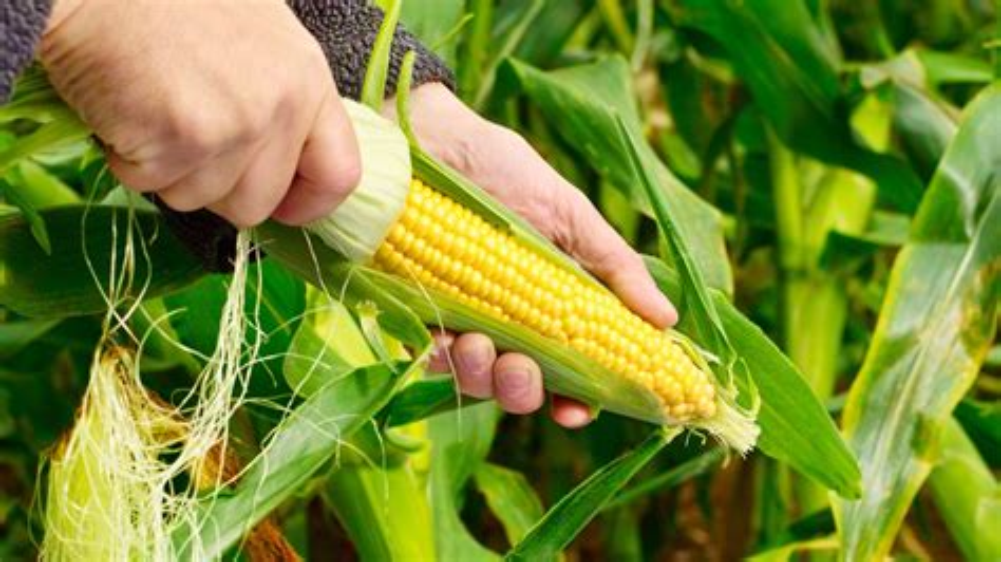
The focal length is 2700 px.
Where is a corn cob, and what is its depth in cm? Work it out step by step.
Location: (510, 288)
Endpoints: (353, 195), (754, 440)
Apparent size = sqrt((754 - 353)^2 + (440 - 195)^2) = 470 px
True size: about 16.5 cm
Distance from the camera = focal length * true size / apparent size = 2700 * 16.5 / 470 = 94.8 cm
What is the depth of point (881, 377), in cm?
115.6
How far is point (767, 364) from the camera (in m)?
1.041
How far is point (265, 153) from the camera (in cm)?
81.7
